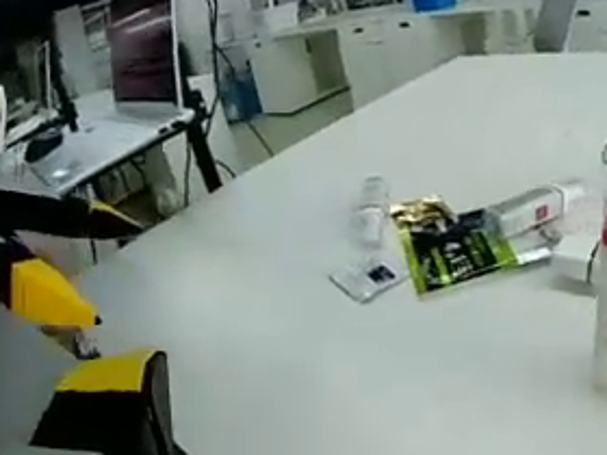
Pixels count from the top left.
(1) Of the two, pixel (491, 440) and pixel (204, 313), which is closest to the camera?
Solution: Between pixel (491, 440) and pixel (204, 313), the one more in the foreground is pixel (491, 440).
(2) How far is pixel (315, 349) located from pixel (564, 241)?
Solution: In the real scene, pixel (315, 349) and pixel (564, 241) are separated by 22.6 cm, point to point.
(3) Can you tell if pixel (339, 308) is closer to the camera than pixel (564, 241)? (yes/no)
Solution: no
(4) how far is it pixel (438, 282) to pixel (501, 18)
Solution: Going straight from pixel (438, 282) to pixel (501, 18) covers 295.5 cm.
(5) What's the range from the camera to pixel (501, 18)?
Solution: Relative to the camera, pixel (501, 18) sits at a depth of 265.7 cm.
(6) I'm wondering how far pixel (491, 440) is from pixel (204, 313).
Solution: Pixel (204, 313) and pixel (491, 440) sit about 30.6 cm from each other.
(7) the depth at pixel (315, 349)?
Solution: The depth of pixel (315, 349) is 37.1 cm.
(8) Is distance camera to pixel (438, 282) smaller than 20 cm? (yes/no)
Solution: no
